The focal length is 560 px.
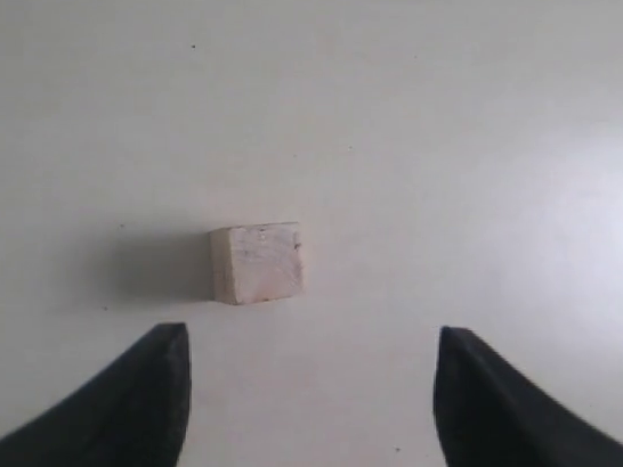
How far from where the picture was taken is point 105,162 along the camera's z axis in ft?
0.974

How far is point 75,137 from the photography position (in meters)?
0.292

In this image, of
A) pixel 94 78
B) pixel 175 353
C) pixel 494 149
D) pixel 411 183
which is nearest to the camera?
pixel 175 353

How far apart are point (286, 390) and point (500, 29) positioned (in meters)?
0.303

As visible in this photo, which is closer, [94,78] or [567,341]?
[94,78]

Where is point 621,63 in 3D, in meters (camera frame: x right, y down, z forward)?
(0.260, -0.143, 0.472)

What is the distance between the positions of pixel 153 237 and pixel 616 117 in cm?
38.6

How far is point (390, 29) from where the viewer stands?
0.379 meters

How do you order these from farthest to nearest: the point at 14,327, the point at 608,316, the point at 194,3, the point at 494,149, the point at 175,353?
1. the point at 608,316
2. the point at 494,149
3. the point at 194,3
4. the point at 14,327
5. the point at 175,353

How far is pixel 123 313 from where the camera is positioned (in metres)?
0.296

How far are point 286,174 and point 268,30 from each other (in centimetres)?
9.0

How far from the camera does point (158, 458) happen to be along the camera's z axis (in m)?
0.100

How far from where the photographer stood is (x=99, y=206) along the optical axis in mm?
294

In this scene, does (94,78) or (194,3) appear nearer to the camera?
(94,78)

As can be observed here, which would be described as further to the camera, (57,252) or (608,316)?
(608,316)

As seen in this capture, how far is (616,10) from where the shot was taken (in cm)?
47.4

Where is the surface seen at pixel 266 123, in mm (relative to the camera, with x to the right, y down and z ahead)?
(-27, -66, 336)

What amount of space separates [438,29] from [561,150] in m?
0.138

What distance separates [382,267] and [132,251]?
0.155 m

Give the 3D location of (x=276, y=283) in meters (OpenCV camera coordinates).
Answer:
(-0.018, 0.025, 0.289)

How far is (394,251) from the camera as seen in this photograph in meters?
0.367

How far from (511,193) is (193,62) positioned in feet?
0.799

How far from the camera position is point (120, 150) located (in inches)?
11.84
